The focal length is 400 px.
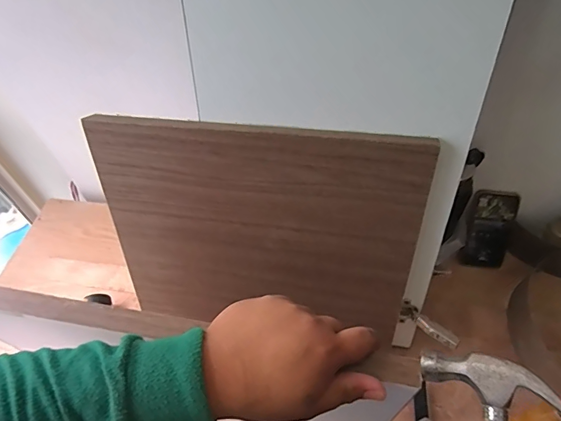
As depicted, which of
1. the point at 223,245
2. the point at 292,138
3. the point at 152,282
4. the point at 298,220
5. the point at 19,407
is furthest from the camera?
the point at 152,282

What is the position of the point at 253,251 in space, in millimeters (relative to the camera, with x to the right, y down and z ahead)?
(-43, 64, 625)

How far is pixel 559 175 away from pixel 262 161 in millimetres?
574

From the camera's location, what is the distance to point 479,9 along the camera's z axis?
0.536 meters

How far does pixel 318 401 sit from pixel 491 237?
2.191 ft

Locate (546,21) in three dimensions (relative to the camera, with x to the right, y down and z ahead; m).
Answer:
(0.359, -0.256, 0.537)

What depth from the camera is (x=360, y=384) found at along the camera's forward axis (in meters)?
0.295

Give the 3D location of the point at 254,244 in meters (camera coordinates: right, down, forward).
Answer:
(-0.040, 0.053, 0.611)

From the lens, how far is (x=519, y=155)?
711 millimetres

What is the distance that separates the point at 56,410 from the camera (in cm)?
25.3

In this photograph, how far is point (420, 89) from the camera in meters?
0.640

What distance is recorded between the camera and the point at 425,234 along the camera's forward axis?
0.584 meters

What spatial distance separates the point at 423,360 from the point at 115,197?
496mm

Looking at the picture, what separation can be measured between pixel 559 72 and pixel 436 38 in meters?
0.196

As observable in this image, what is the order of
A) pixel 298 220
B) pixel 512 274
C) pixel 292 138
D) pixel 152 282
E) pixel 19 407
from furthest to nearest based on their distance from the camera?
1. pixel 512 274
2. pixel 152 282
3. pixel 298 220
4. pixel 292 138
5. pixel 19 407

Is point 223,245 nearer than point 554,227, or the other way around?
point 223,245

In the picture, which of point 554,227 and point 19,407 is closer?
point 19,407

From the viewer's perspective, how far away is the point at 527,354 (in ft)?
2.291

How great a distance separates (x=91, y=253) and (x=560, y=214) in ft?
3.223

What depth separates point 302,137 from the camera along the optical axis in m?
0.494

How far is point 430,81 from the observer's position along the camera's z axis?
2.059 ft

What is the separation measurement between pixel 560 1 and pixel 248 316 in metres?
0.568
